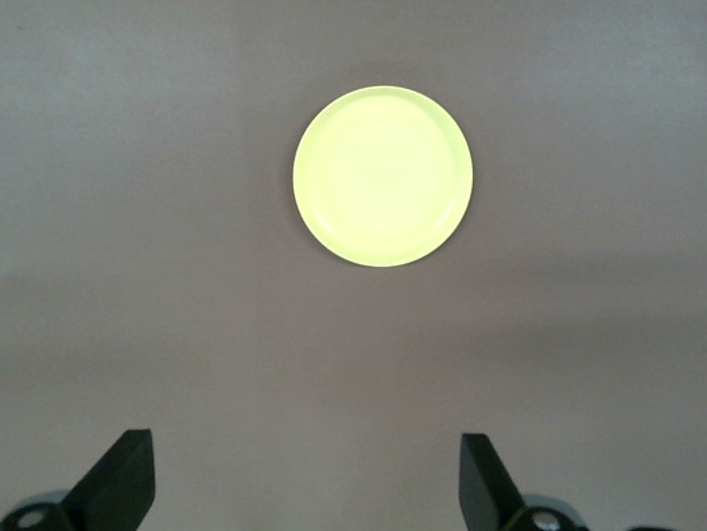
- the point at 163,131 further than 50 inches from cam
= No.
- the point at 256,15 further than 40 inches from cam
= No.
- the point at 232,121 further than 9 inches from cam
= Yes.
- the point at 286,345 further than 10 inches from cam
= Yes.
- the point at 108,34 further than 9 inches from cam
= Yes.
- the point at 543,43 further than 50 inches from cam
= No.
